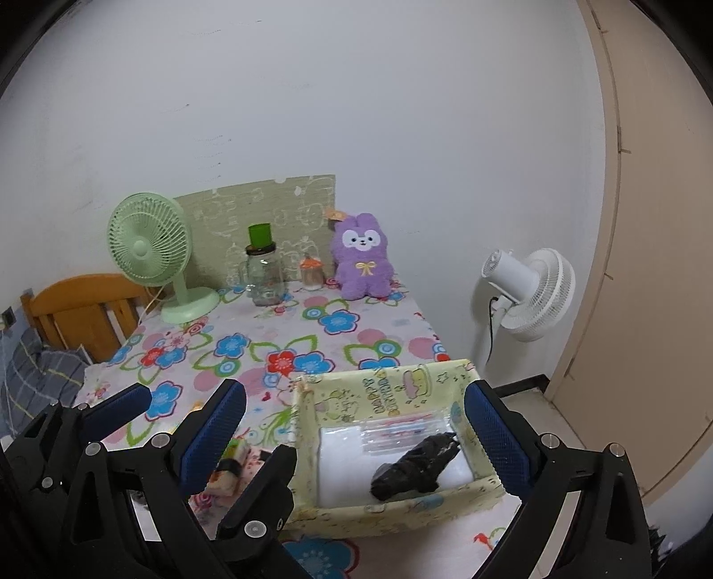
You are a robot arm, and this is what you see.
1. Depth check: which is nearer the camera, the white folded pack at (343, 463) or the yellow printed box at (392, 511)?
the yellow printed box
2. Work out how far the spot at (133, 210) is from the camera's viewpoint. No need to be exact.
396mm
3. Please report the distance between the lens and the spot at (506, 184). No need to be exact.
695mm
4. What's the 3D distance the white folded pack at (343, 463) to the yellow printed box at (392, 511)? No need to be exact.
131mm
